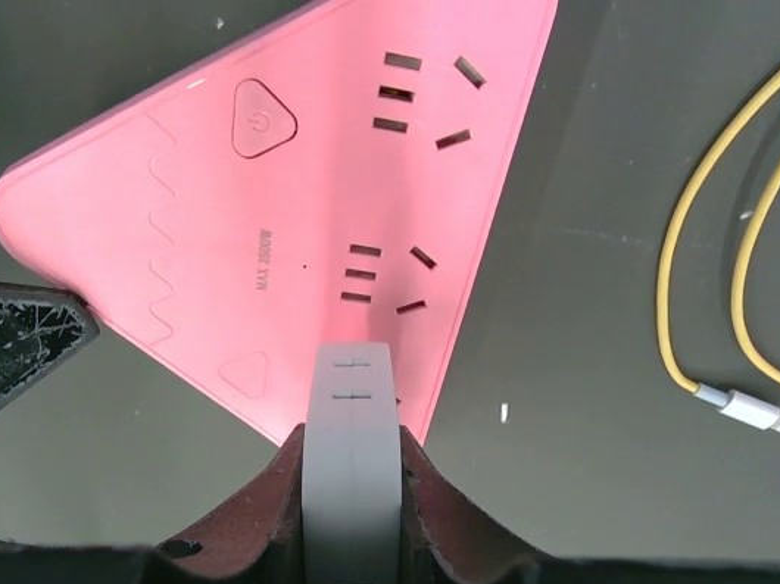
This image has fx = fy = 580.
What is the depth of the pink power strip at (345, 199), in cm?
13.0
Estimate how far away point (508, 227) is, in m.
0.165
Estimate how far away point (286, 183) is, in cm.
12.9
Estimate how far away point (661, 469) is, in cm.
19.7
